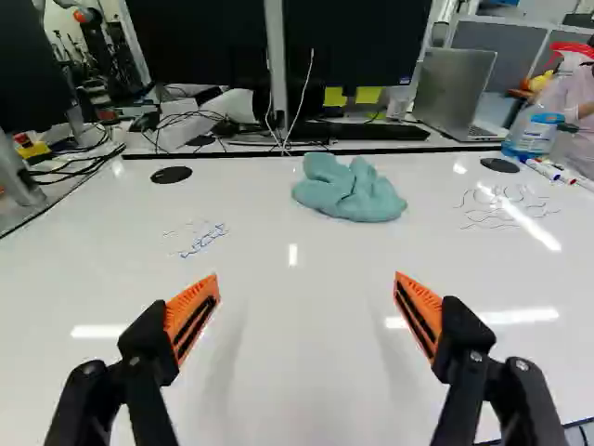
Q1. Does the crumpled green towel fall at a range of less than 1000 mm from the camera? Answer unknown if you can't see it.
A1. Yes.

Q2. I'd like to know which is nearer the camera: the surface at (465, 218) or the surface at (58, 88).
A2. surface at (465, 218)

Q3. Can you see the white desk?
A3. Yes.

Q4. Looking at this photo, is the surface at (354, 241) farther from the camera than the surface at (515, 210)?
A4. No.

